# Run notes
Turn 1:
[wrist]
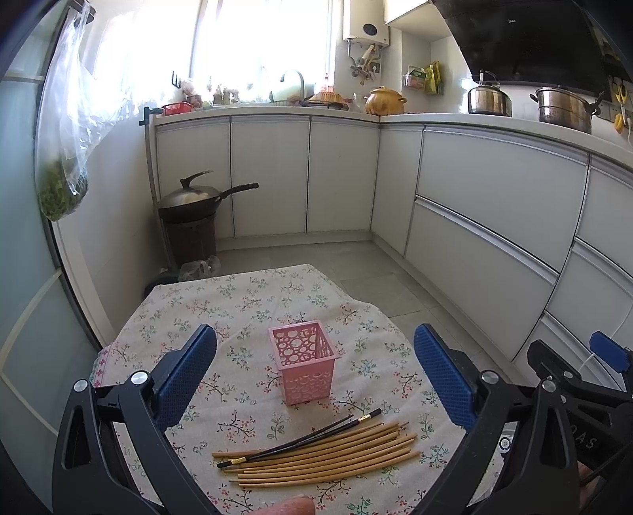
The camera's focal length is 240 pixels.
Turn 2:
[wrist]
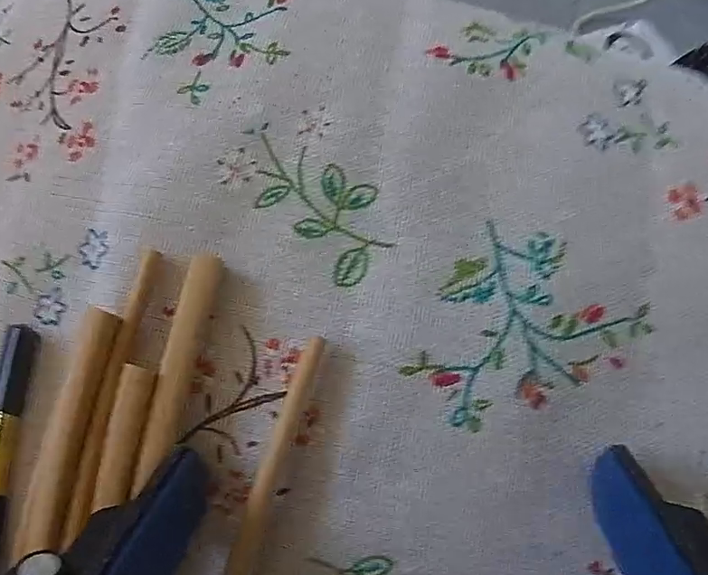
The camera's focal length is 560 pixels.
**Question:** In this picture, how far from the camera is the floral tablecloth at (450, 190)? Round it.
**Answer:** 5 inches

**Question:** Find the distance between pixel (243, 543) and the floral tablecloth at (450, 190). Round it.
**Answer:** 4 inches

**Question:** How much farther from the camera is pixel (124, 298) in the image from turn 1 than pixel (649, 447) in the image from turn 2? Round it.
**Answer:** 22 inches

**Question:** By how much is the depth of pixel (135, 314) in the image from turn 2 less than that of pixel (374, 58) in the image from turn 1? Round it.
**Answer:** 50 inches

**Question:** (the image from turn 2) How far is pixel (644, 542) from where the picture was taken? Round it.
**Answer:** 3 inches

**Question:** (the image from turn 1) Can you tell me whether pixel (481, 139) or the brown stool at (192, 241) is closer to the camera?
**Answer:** pixel (481, 139)

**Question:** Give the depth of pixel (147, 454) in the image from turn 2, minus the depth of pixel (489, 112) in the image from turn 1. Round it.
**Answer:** -24 inches

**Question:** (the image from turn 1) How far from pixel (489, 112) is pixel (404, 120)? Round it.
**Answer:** 17 inches

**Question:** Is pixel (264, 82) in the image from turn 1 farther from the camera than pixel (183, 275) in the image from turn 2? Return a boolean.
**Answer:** true

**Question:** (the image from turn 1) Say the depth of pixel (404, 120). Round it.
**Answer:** 38 inches

